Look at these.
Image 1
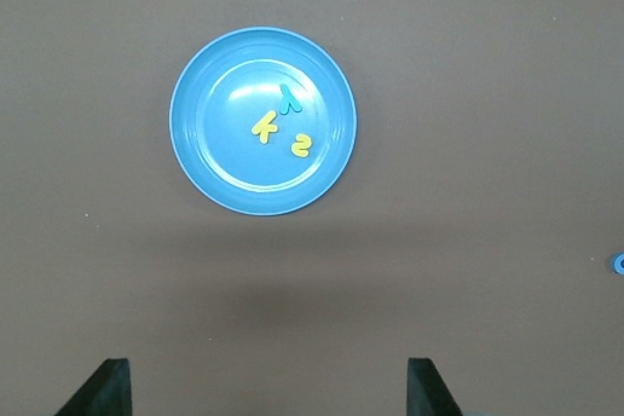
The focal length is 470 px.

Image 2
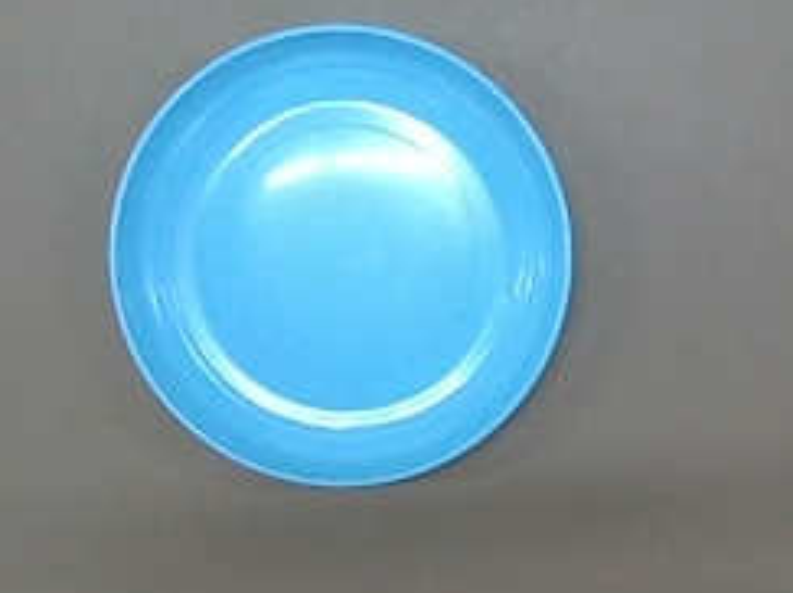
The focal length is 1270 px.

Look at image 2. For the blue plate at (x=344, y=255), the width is 20.0 cm.
